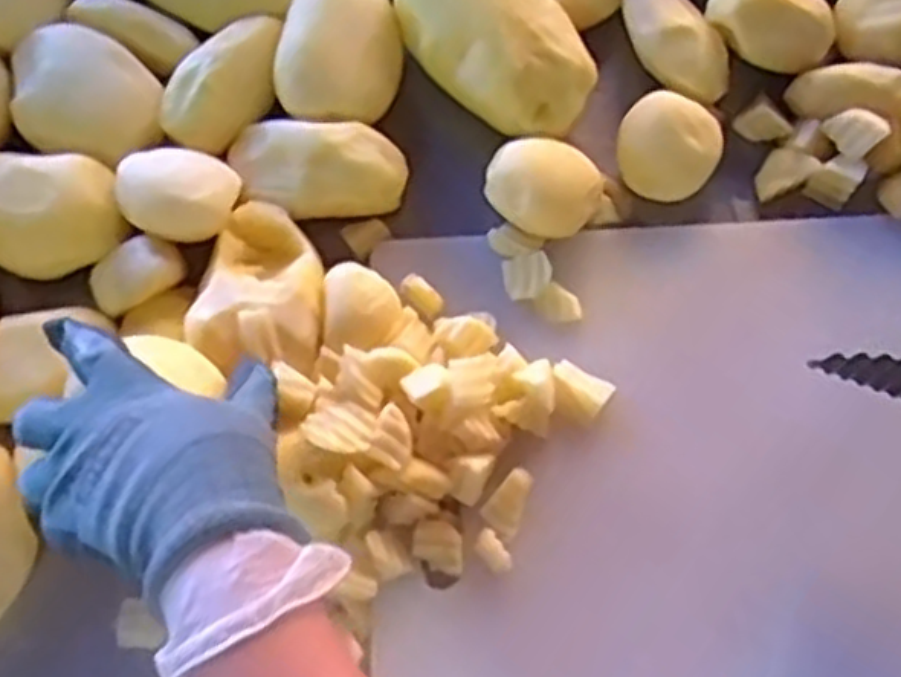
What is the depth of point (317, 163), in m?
0.53
